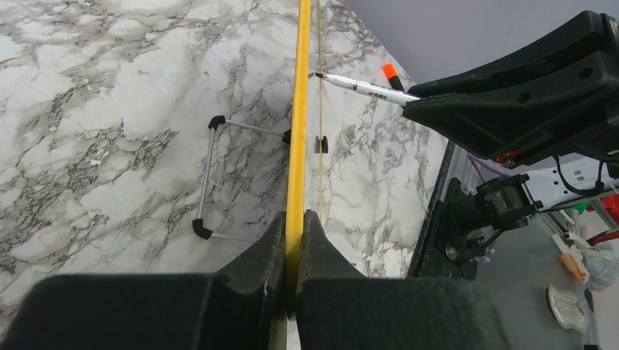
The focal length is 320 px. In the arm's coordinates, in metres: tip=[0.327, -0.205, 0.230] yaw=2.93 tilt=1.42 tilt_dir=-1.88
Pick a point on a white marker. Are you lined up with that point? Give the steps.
White marker: pixel (394, 96)
Where the gripper would land, going straight down: (187, 290)
Error right in the picture ≈ 0.087 m
Error up in the picture ≈ 0.123 m
Picture right, in the arm's axes = (cos(yaw), sin(yaw)) = (cos(2.93), sin(2.93)) = (-0.978, 0.210)
Picture up, in the arm's axes = (-sin(yaw), cos(yaw)) = (-0.210, -0.978)
Move = error right × picture right + error up × picture up = 0.087 × (-0.978, 0.210) + 0.123 × (-0.210, -0.978) = (-0.111, -0.102) m
Target = tip + move = (0.327, -0.205) + (-0.111, -0.102) = (0.216, -0.307) m
Distance to move = √((-0.111)² + (-0.102)²) = 0.151 m
Lined up (within 0.02 m)? 0.151 ≥ 0.02, so no
